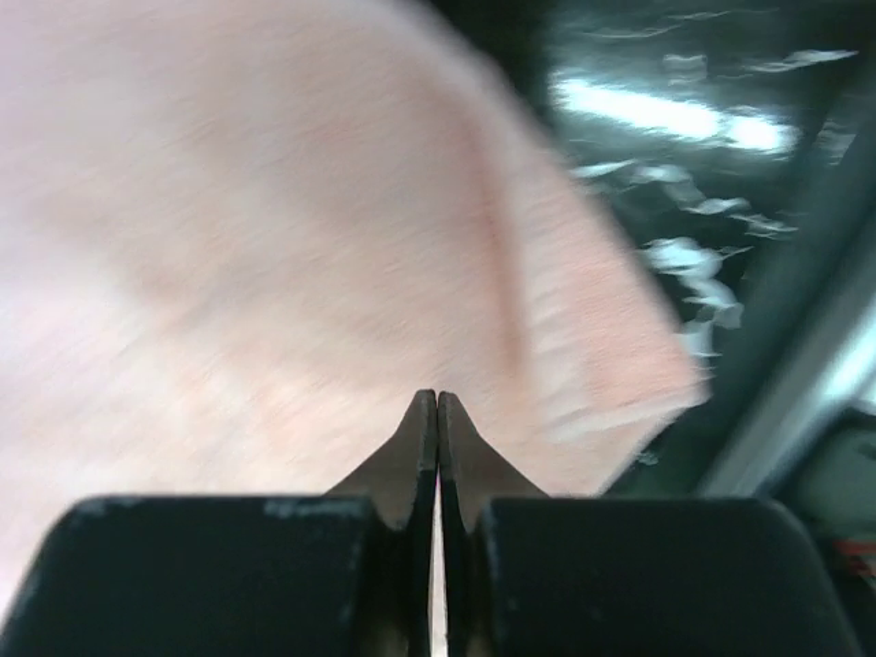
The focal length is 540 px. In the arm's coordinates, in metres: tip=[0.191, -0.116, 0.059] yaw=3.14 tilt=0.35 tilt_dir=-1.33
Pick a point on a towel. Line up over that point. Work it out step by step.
Towel: pixel (288, 215)
Going straight down, the gripper lands at: (451, 315)
Error right in the picture ≈ -0.054 m
Error up in the picture ≈ 0.037 m
Picture right, in the arm's axes = (cos(yaw), sin(yaw)) = (cos(3.14), sin(3.14)) = (-1.000, 0.002)
Picture up, in the arm's axes = (-sin(yaw), cos(yaw)) = (-0.002, -1.000)
Move = error right × picture right + error up × picture up = -0.054 × (-1.000, 0.002) + 0.037 × (-0.002, -1.000) = (0.054, -0.037) m
Target = tip + move = (0.191, -0.116) + (0.054, -0.037) = (0.245, -0.153) m
Distance to move = √(0.054² + (-0.037)²) = 0.065 m
Lined up before moving (within 0.02 m)? 0.065 ≥ 0.02, so no
